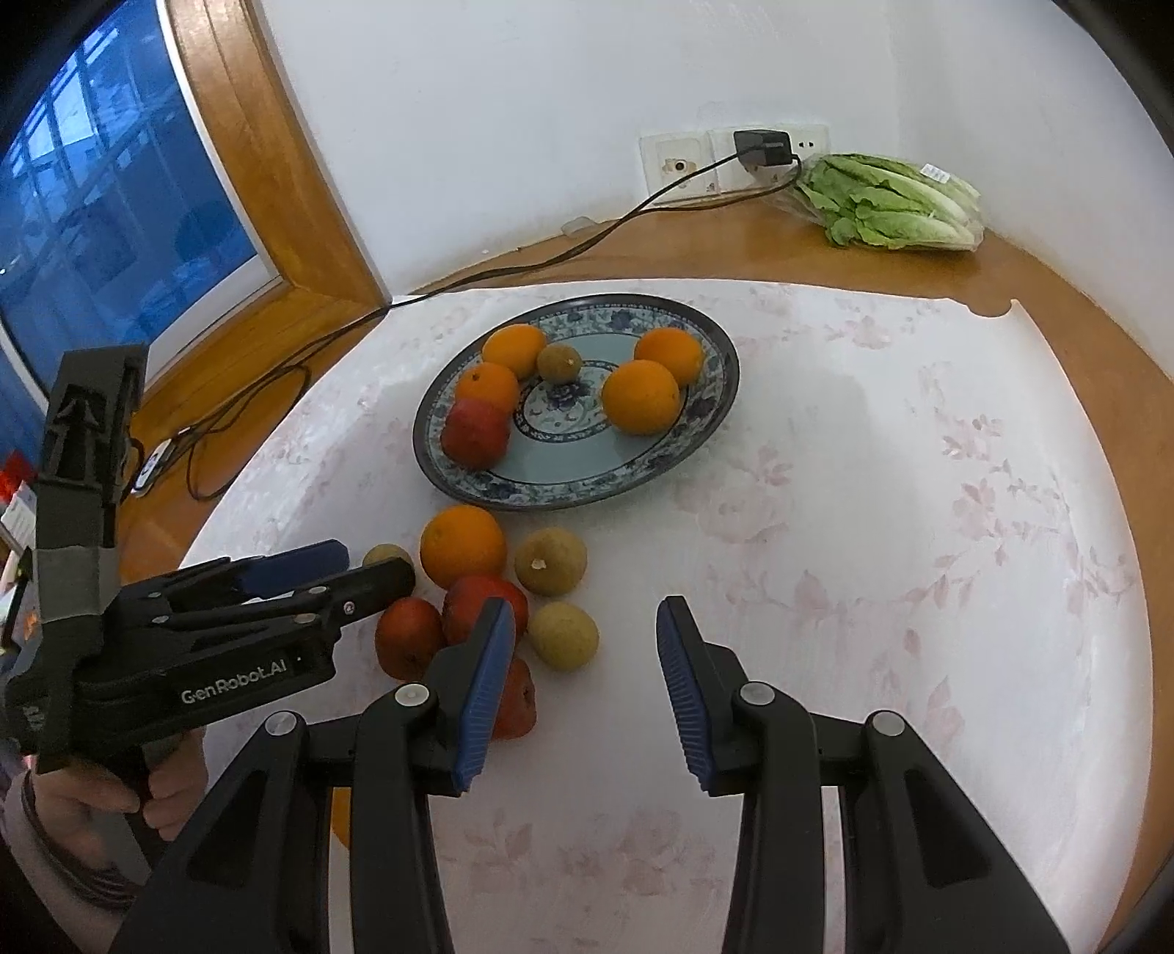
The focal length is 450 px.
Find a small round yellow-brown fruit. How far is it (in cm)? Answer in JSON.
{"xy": [552, 558], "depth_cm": 16.0}
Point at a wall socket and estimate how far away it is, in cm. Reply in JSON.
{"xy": [670, 157], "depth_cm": 40.9}
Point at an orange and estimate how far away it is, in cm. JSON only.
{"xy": [462, 541], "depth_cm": 16.6}
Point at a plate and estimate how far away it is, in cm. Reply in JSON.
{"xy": [564, 459], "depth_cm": 21.4}
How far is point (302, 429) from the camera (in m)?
0.31
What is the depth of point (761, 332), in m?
0.25
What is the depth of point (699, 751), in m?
0.07
